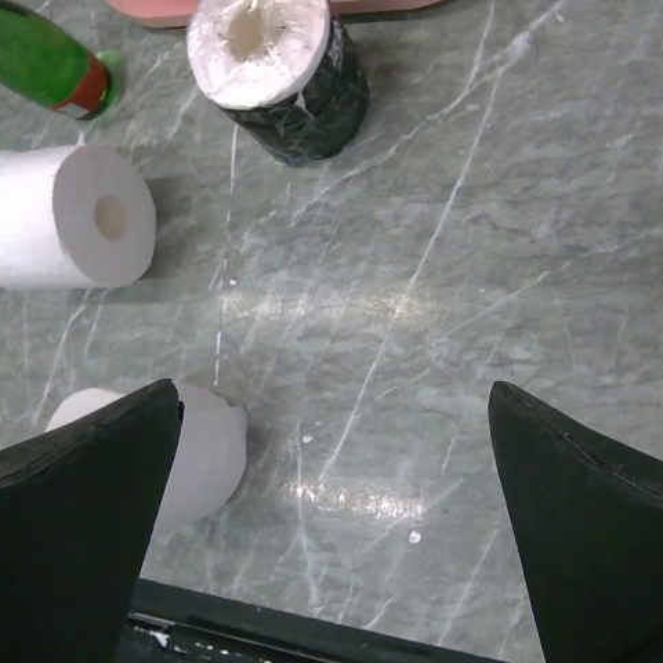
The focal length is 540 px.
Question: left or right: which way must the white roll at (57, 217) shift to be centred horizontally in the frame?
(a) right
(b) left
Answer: a

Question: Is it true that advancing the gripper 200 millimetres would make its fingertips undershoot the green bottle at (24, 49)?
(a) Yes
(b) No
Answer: a

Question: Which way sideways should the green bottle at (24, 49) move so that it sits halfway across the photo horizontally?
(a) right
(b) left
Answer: a

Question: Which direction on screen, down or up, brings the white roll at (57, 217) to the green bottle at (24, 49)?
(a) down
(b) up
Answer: b

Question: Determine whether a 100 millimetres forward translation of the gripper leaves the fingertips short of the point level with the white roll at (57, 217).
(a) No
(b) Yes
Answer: b

